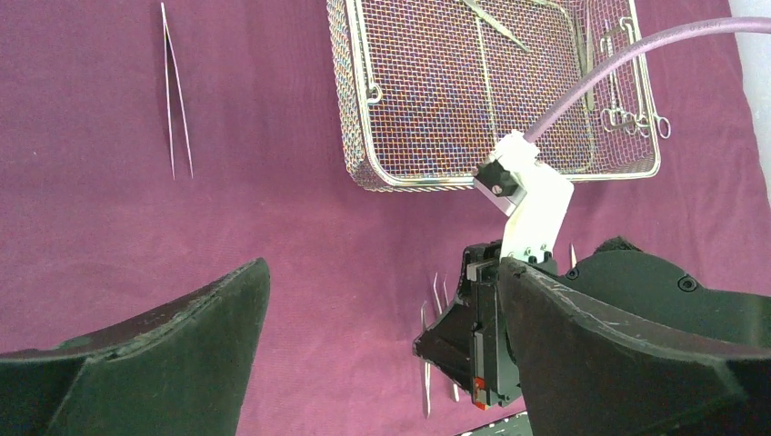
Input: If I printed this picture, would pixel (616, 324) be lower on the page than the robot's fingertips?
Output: yes
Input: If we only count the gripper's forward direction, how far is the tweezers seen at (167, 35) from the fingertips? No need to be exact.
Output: 21 cm
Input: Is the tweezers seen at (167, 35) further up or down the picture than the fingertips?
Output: up
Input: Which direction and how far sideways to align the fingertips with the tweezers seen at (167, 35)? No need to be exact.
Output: 16 cm left
